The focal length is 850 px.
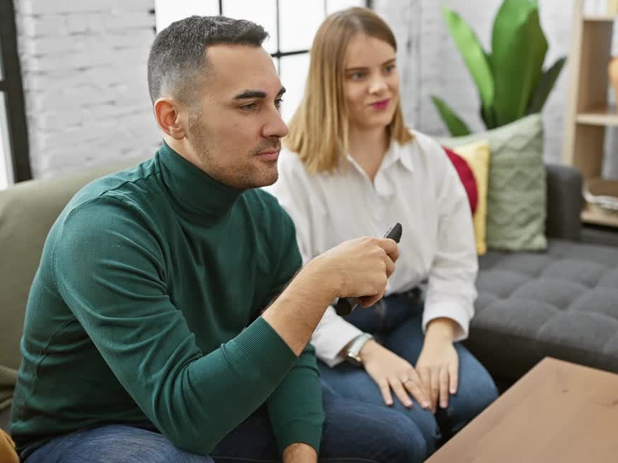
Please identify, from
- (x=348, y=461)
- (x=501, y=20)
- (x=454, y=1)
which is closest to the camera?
(x=348, y=461)

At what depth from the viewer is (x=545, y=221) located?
2953 millimetres

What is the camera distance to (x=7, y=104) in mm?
2227

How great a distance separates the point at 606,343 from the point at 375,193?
0.69 meters

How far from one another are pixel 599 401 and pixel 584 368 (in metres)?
0.16

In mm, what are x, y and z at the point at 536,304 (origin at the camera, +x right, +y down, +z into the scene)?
(631, 202, 2311)

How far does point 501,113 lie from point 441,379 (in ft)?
5.92

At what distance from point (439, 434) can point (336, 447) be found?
0.36 meters

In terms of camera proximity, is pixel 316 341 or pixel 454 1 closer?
pixel 316 341

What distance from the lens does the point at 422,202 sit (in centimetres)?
209

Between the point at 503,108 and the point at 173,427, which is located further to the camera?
the point at 503,108

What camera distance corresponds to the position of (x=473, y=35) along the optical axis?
3327 millimetres

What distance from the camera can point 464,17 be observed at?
390cm

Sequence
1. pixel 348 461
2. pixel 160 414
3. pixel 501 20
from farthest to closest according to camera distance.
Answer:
1. pixel 501 20
2. pixel 348 461
3. pixel 160 414

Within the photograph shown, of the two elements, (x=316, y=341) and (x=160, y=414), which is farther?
(x=316, y=341)

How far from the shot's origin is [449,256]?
2097 millimetres

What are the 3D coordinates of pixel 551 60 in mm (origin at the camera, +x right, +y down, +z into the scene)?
(1084, -769, 3722)

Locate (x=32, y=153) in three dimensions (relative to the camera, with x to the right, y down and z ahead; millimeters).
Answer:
(-725, -205, 2273)

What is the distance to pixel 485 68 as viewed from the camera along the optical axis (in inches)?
131

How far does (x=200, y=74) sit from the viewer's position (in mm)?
1305

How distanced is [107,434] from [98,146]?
1227 mm

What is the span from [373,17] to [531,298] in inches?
37.0

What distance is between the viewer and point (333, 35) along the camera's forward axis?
6.30 feet
